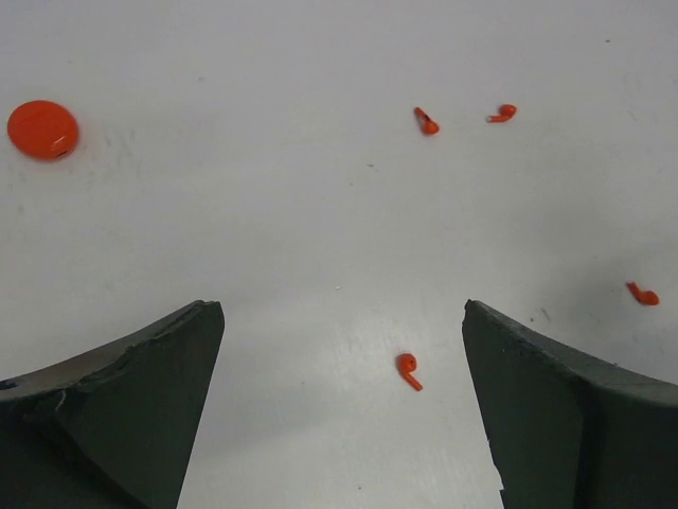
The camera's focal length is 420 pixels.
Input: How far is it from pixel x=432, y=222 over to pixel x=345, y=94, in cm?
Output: Just about 15.0 cm.
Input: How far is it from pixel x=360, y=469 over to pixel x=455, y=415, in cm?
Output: Just about 9.2 cm.
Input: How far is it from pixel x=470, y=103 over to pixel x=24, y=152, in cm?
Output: Just about 40.7 cm.
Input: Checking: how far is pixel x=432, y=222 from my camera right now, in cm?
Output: It's about 39.0 cm away.
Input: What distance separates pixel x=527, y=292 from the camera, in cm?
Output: Pixel x=527, y=292 sits about 39.2 cm away.
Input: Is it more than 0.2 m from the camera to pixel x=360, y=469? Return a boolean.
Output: true
